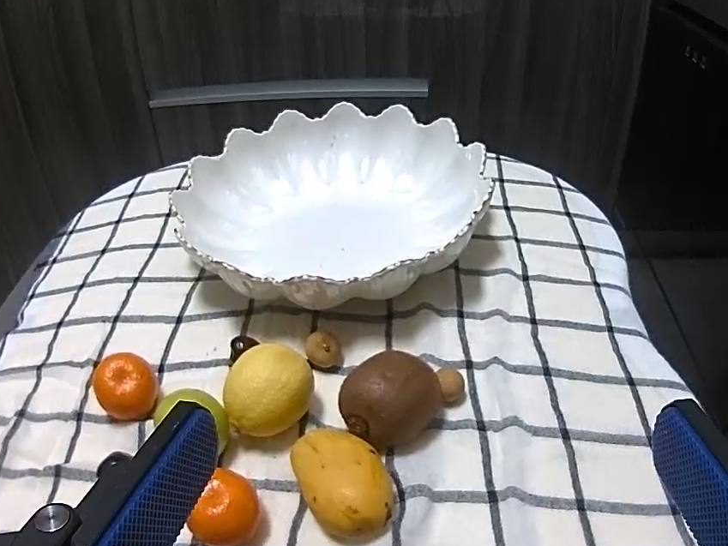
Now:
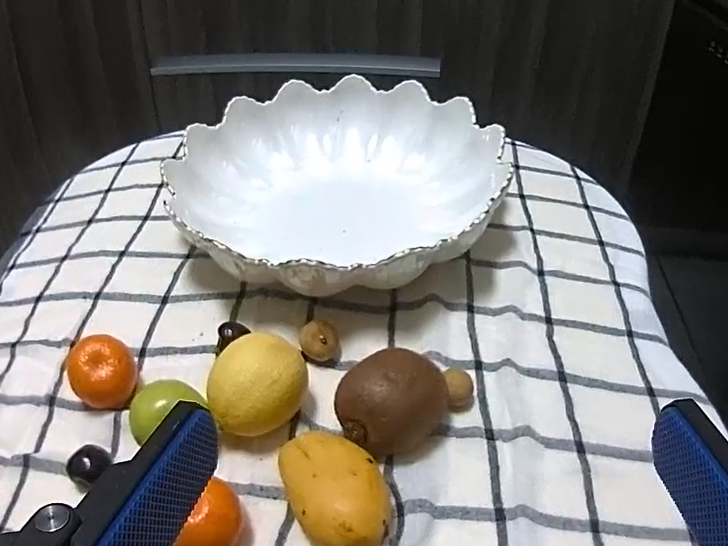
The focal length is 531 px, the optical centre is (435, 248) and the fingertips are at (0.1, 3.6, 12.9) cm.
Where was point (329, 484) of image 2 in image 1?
[336, 473]
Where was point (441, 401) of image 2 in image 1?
[435, 397]
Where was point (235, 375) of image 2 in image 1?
[247, 381]
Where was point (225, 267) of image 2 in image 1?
[234, 286]
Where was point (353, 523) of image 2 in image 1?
[359, 505]
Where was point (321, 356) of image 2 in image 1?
[325, 362]
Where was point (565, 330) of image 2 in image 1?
[549, 329]
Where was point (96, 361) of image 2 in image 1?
[120, 376]
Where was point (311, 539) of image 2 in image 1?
[322, 524]
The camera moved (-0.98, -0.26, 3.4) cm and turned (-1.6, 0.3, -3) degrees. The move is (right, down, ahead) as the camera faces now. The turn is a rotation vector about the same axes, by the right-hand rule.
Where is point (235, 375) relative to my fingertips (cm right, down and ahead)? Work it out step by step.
Match in image 1: (247, 381)
Lens distortion: significant, but it mostly cancels in the depth
Corrected for the turn = (247, 381) rotated by (1.6, -0.3, 3) degrees = (239, 356)
Shift in y = 356 - 375 = -19 px
Pixels from centre = 356 - 248 = 108 px
Depth = (focal length × move down - pixels from centre × move ahead) / shift = (531 × (-0.26) - 108 × 3.4) / (-19) = (-138.06 - 367.2) / (-19) = -505.26 / (-19) = 26.6 cm
Right of the camera ≈ -10.8 cm
Down from the camera ≈ 6.8 cm
Offset = (right, down, depth) - fingertips = (-10.8, 6.8, 26.6) - (0.1, 3.6, 12.9) = (-10.9, 3.2, 13.7) cm
Between the fingers? no
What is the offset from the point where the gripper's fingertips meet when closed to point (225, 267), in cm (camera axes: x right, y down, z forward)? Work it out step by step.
Match in image 1: (234, 286)
Lens distortion: small
Corrected for the turn = (234, 286) rotated by (1.6, -0.3, 3) degrees = (230, 261)
Shift in y = 261 - 267 = -6 px, too small to triangulate
Depth ≈ 34.0 cm
Right of the camera ≈ -14.3 cm
Down from the camera ≈ 1.2 cm
Offset = (right, down, depth) - fingertips = (-14.3, 1.2, 34.0) - (0.1, 3.6, 12.9) = (-14.4, -2.4, 21.1) cm
Between the fingers? no
